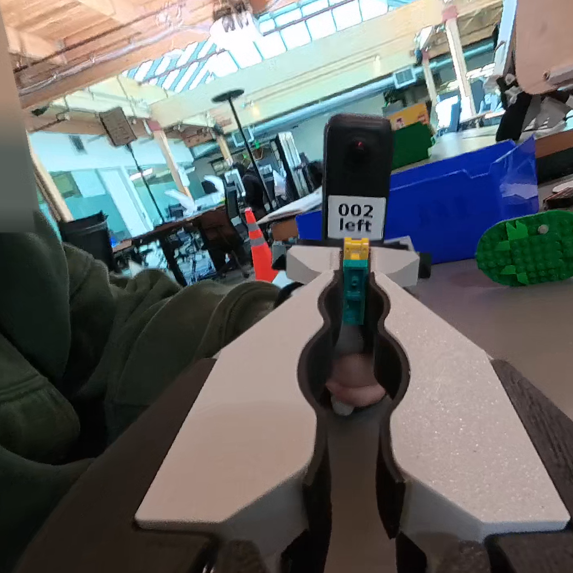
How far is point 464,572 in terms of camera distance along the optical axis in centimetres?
5.2

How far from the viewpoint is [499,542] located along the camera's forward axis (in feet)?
0.182

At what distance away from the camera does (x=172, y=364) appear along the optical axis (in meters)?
0.360

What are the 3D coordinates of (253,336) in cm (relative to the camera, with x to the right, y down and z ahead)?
(-0.6, 1.3, 10.5)

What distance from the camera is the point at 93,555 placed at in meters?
0.063

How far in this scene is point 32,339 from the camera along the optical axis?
328 millimetres

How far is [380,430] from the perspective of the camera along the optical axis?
0.858 feet

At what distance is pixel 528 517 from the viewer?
0.187 ft

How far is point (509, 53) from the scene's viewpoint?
891 millimetres

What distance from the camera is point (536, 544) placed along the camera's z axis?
54mm
